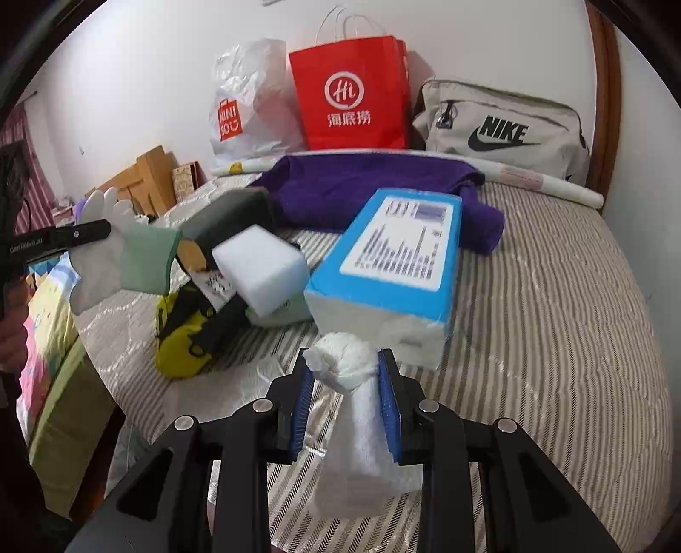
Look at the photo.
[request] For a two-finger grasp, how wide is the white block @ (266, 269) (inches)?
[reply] 2.1 inches.
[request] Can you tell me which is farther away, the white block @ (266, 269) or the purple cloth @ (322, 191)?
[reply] The purple cloth.
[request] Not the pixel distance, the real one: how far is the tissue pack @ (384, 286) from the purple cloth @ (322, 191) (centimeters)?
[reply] 29.5 centimeters.
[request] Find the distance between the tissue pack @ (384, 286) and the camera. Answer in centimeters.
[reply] 15.4 centimeters.
